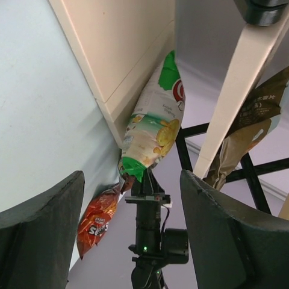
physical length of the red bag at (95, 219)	22.7 cm.
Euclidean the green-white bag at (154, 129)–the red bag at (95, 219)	37.1 cm.
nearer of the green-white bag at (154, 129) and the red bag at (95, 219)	The green-white bag.
